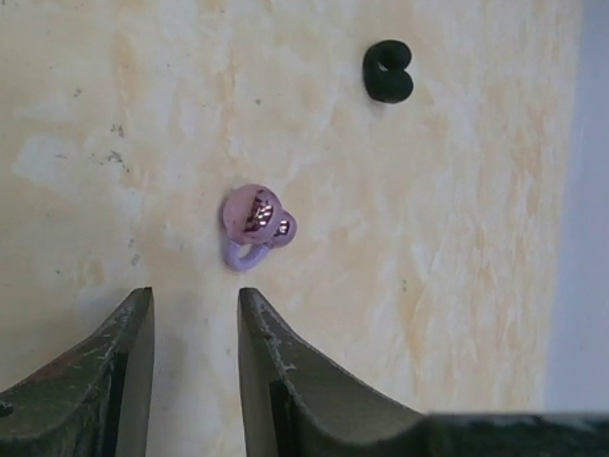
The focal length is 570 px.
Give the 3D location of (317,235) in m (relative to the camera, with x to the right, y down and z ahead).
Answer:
(0.004, 0.003, 0.221)

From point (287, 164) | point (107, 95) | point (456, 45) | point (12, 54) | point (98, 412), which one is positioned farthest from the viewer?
point (456, 45)

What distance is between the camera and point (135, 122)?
0.488 feet

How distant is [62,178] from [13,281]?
0.027 metres

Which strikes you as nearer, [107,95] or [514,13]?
[107,95]

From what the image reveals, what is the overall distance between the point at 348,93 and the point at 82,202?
130 mm

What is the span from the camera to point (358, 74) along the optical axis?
24.0cm

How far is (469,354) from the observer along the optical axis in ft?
1.154

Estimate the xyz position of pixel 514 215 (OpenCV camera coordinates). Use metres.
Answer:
(0.137, -0.008, 0.408)

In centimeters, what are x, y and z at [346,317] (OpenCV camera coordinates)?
(1.6, 3.7, 24.0)

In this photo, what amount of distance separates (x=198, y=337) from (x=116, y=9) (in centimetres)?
9.6

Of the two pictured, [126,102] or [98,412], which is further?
[126,102]

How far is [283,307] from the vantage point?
8.09 inches

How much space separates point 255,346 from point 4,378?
2.42 inches

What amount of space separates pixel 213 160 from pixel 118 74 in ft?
0.135

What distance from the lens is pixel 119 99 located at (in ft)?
0.473

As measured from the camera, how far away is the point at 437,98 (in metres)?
0.303

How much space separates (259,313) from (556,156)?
0.421 m

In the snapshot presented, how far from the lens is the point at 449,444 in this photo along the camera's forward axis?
3.5cm

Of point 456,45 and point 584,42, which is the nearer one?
point 456,45

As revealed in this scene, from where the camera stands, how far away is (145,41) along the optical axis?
151 millimetres

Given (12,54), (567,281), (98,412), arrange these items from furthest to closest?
(567,281) → (12,54) → (98,412)

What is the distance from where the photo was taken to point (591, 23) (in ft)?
1.837
